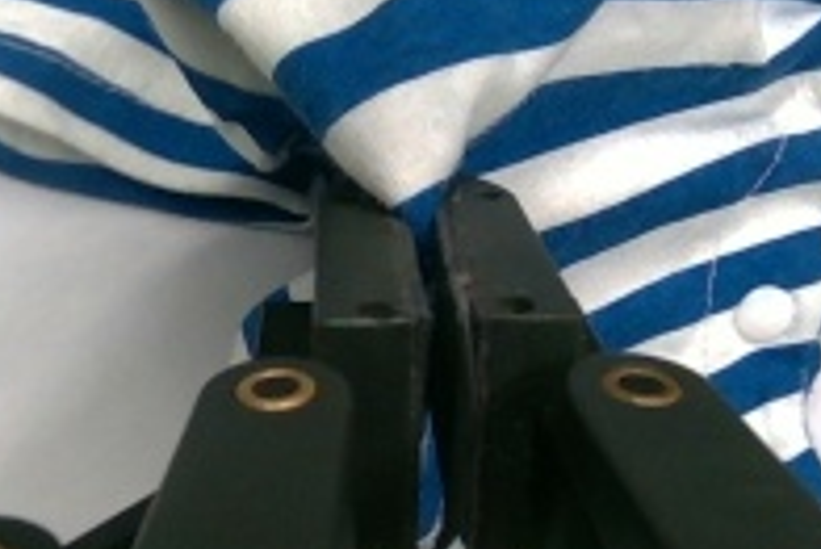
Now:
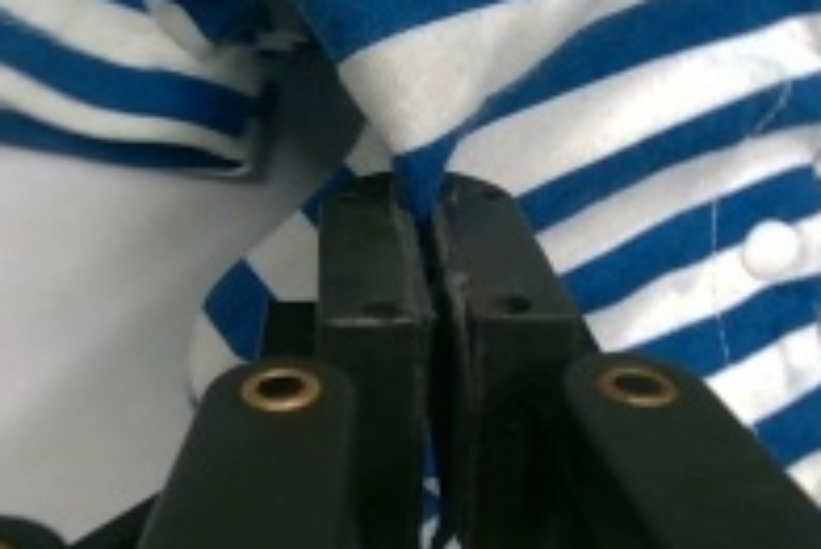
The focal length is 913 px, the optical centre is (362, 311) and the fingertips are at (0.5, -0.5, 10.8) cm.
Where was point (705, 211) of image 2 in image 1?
[702, 271]
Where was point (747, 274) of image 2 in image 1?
[739, 338]
